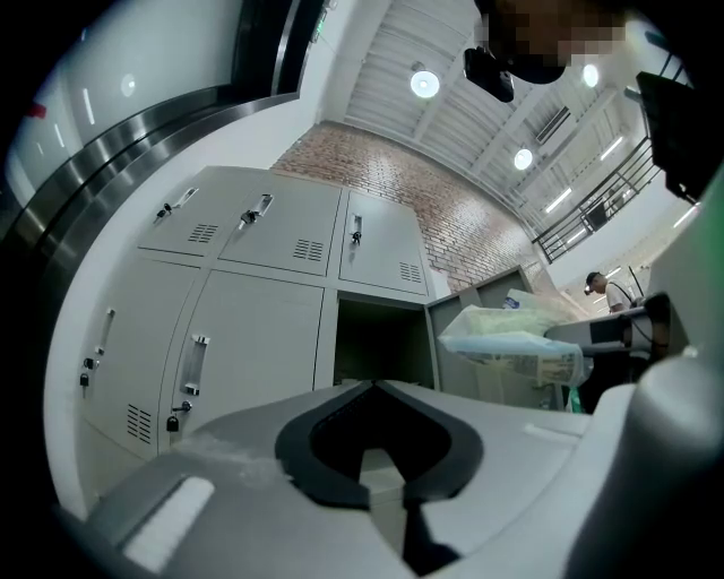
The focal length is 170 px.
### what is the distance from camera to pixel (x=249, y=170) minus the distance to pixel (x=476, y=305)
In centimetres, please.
The gap is 15.5 cm.

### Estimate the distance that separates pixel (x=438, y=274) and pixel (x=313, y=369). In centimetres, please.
109.1 cm

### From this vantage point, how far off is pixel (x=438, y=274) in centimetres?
Close to 115.0 cm.

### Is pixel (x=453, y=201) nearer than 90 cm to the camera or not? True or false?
false

